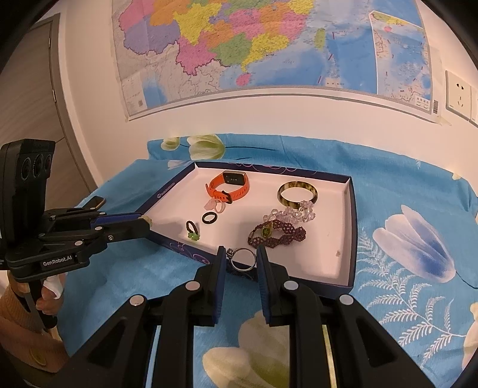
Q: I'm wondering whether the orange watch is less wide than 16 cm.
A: Yes.
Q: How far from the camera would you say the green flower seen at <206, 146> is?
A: About 46 cm.
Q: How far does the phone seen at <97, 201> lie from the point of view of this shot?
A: About 36 cm.
